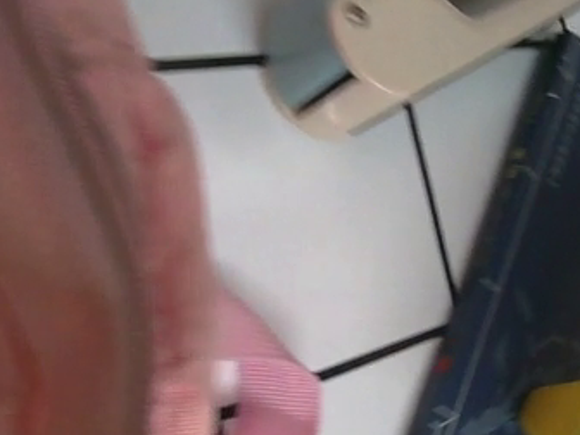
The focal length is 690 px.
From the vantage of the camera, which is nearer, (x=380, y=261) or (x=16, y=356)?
(x=16, y=356)

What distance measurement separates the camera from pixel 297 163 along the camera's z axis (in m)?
0.22

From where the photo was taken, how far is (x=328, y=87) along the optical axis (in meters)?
0.20

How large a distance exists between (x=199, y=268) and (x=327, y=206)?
0.338 feet

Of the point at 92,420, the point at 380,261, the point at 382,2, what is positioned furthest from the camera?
the point at 380,261

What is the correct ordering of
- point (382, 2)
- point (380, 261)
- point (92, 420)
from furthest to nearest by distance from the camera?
1. point (380, 261)
2. point (382, 2)
3. point (92, 420)

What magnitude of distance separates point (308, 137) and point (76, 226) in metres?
0.12

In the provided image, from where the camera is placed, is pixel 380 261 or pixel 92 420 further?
pixel 380 261

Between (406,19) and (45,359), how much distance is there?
0.449 feet

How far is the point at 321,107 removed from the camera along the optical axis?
0.675 feet

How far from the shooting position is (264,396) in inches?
7.58

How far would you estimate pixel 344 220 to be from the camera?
0.738ft

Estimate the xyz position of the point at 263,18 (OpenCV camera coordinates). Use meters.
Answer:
(-0.008, -0.061, 0.221)

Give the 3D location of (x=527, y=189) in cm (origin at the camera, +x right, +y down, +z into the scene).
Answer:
(9.1, -1.1, 25.7)

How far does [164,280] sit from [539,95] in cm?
21.3

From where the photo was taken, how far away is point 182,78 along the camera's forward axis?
0.670ft

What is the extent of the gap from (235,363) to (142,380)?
8.8 cm

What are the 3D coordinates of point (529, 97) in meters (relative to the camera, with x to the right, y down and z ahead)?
(0.099, -0.049, 0.280)

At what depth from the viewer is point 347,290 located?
0.725 ft

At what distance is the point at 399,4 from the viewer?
196 mm

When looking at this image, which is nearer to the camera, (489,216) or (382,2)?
(382,2)

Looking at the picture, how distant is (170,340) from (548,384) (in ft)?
0.60

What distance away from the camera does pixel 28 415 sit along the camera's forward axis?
4.43 inches
